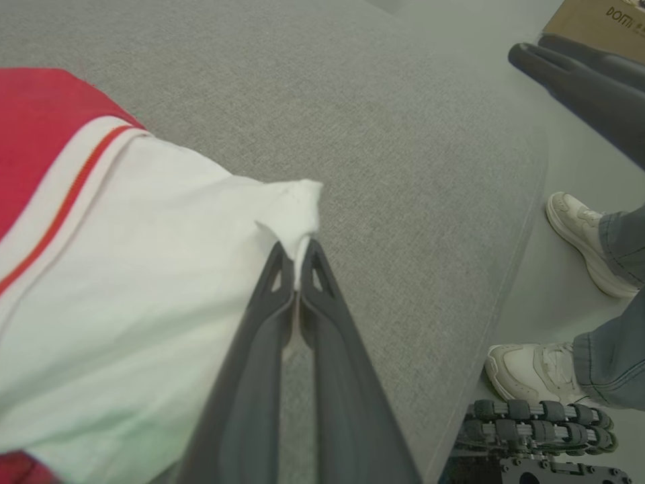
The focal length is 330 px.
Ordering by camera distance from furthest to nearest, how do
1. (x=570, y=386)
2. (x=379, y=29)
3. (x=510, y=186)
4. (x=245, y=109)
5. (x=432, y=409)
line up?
(x=570, y=386) > (x=379, y=29) > (x=510, y=186) > (x=245, y=109) > (x=432, y=409)

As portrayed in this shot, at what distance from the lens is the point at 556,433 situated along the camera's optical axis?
1.129 feet

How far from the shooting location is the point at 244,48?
0.26 meters

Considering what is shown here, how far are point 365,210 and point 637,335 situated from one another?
19.45 inches

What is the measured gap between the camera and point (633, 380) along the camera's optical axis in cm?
46.5

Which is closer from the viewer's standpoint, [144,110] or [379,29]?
[144,110]

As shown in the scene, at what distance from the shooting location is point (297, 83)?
0.25 meters

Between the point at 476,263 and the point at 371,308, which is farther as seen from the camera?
the point at 476,263

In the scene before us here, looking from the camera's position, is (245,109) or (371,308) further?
(245,109)

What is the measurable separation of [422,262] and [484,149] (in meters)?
0.15

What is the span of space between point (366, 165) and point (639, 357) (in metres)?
0.50

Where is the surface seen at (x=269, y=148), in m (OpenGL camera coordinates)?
(-0.034, 0.060, -0.205)

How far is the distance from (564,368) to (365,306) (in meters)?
0.49

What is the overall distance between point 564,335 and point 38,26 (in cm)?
83.9

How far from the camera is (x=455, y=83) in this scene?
1.151 feet

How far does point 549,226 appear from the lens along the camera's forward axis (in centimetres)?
78.6

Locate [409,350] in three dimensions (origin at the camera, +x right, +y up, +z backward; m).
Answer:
(0.045, -0.057, -0.180)

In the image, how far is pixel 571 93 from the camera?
0.15 meters

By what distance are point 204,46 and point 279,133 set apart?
0.11 metres

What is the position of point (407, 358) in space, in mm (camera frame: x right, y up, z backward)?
(44, -61, -178)

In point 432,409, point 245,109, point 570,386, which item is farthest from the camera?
point 570,386

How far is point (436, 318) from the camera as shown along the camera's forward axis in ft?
0.65

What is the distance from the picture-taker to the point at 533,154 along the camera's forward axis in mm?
334
